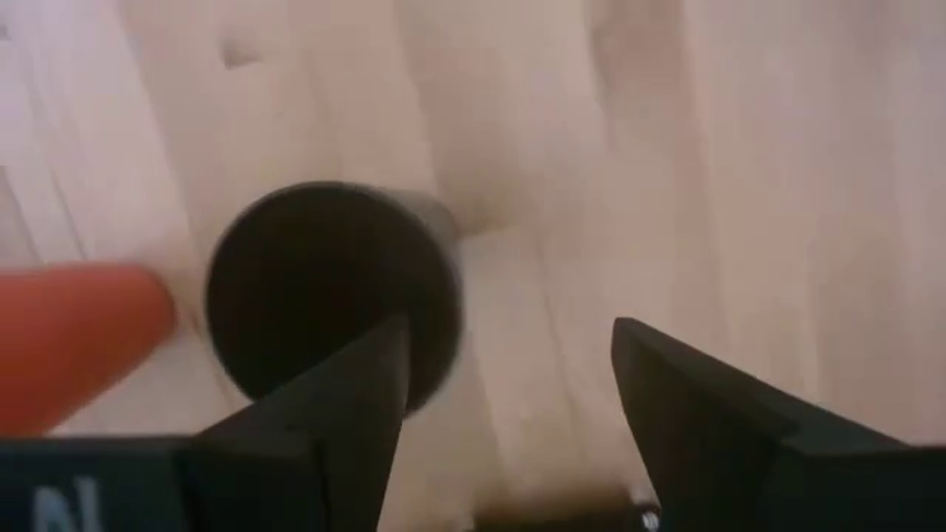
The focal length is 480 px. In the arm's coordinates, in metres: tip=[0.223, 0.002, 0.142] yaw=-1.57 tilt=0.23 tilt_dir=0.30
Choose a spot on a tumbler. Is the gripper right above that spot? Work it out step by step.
Tumbler: pixel (333, 288)
Spot straight below the gripper: (513, 262)
Gap right in the picture ≈ -0.052 m
Gap up in the picture ≈ 0.008 m, ignoring height (the point only appears below the landing spot because of the viewpoint)
Picture right, in the arm's axes = (cos(yaw), sin(yaw)) = (cos(-1.57), sin(-1.57)) = (0.001, -1.000)
Picture up, in the arm's axes = (-sin(yaw), cos(yaw)) = (1.000, 0.001)
Move = gap right × picture right + gap up × picture up = -0.052 × (0.001, -1.000) + 0.008 × (1.000, 0.001) = (0.008, 0.052) m
Target = tip + move = (0.223, 0.002) + (0.008, 0.052) = (0.231, 0.054) m
Distance to move = √(0.008² + 0.052²) = 0.053 m
Lined up (within 0.02 m)? 0.053 ≥ 0.02, so no
